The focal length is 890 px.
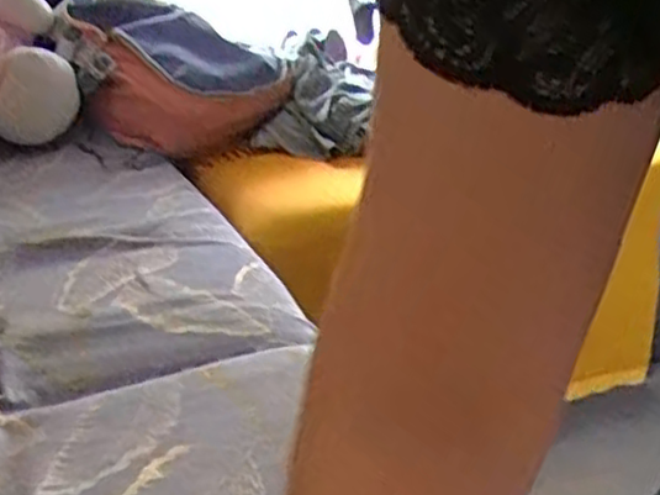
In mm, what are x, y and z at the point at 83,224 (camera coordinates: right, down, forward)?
(-299, -28, 1076)

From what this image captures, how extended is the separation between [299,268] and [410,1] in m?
0.902

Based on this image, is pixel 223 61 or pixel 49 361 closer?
pixel 49 361

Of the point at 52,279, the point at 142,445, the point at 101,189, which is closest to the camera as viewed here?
the point at 142,445

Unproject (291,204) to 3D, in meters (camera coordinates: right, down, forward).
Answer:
(-0.052, -0.059, 1.220)

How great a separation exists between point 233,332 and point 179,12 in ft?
2.170

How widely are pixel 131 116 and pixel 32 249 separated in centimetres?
34.9

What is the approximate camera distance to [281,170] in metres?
1.264

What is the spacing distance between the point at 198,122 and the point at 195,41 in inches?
5.14

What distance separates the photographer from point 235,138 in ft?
4.351

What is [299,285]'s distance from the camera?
1.164m

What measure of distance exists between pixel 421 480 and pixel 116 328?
61.1 cm

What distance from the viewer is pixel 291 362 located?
83.2 centimetres

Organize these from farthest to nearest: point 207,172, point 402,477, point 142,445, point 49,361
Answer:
point 207,172 > point 49,361 > point 142,445 > point 402,477

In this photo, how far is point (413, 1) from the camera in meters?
0.271

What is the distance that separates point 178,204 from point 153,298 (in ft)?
0.763

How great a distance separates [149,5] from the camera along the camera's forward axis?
1347 mm

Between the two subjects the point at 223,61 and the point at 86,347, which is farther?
the point at 223,61

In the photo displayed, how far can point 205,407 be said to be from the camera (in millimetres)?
760

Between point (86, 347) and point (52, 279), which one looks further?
point (52, 279)

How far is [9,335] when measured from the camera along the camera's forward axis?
858 millimetres

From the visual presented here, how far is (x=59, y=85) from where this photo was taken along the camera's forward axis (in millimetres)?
1229

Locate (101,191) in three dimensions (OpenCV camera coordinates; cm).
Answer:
(-29.5, -7.2, 114.8)
